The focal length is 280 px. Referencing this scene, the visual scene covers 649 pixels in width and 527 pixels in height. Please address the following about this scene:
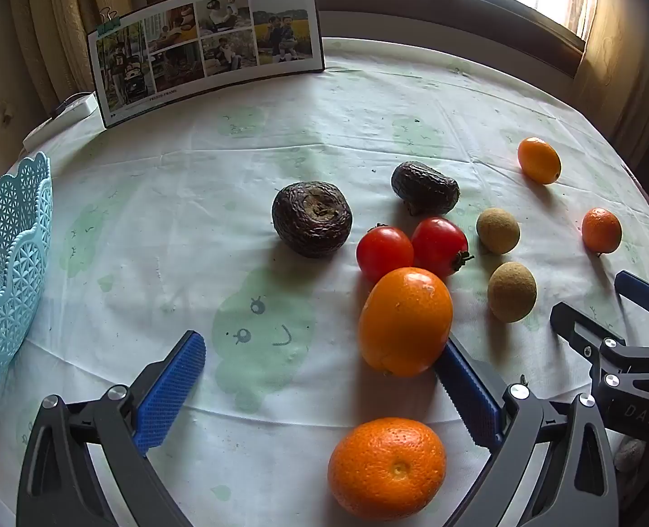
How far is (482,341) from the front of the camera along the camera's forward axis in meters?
0.114

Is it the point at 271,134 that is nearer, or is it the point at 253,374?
the point at 253,374

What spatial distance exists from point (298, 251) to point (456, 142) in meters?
0.176

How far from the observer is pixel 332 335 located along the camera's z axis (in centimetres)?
11.6

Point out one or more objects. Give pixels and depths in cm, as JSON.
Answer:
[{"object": "photo calendar", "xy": [210, 46], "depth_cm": 23.1}]

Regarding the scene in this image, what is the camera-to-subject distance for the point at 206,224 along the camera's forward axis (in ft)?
0.487

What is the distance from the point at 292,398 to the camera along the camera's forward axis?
0.332 feet

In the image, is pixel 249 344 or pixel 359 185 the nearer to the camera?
pixel 249 344

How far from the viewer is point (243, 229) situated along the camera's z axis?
147mm

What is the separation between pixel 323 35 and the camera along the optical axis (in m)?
0.509

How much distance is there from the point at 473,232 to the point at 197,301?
15.7cm

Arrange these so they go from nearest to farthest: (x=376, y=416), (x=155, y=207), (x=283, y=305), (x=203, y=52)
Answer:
(x=376, y=416)
(x=283, y=305)
(x=155, y=207)
(x=203, y=52)

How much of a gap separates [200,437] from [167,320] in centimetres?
5.8

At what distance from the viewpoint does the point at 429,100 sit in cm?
24.9

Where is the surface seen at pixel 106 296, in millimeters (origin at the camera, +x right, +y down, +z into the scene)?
(-123, 20, 121)

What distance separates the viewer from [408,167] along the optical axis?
0.139 meters

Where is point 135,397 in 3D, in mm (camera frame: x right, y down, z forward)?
(-58, 42, 64)

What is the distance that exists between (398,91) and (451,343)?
0.897 feet
